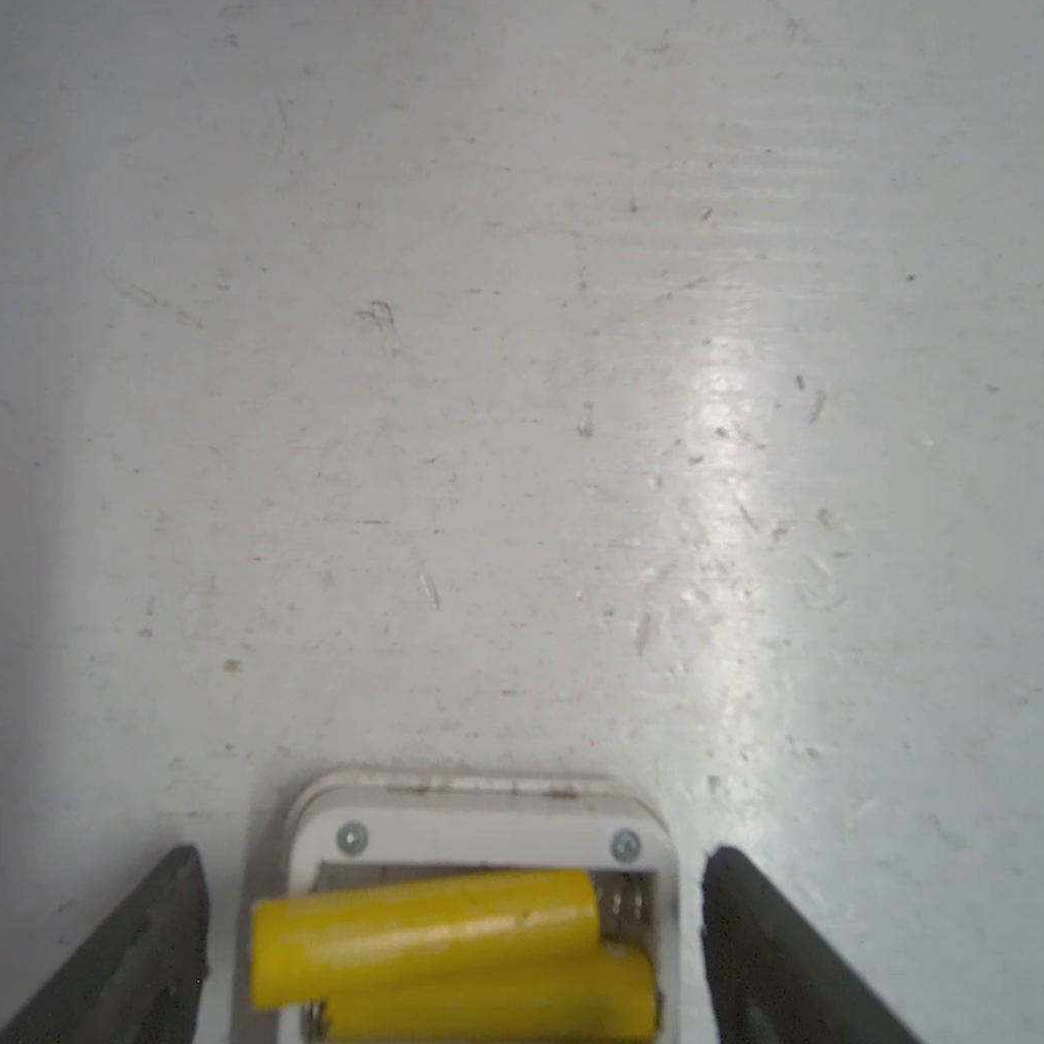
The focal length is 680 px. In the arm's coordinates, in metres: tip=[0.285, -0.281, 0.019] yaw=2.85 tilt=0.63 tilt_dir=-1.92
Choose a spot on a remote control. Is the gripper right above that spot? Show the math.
Remote control: pixel (473, 817)
Where the gripper would land: (432, 880)
Offset right in the image ~ 0.006 m
Offset up in the image ~ 0.008 m
Image right, in the arm's axes = (cos(yaw), sin(yaw)) = (cos(2.85), sin(2.85)) = (-0.958, 0.287)
Image up, in the arm's axes = (-sin(yaw), cos(yaw)) = (-0.287, -0.958)
Move = offset right * image right + offset up * image up = 0.006 * (-0.958, 0.287) + 0.008 * (-0.287, -0.958) = (-0.008, -0.006) m
Target = tip + move = (0.285, -0.281) + (-0.008, -0.006) = (0.277, -0.287) m
Length of the move = sqrt((-0.008)**2 + (-0.006)**2) = 0.010 m
Lined up (within 0.02 m)? 0.010 < 0.02, so yes
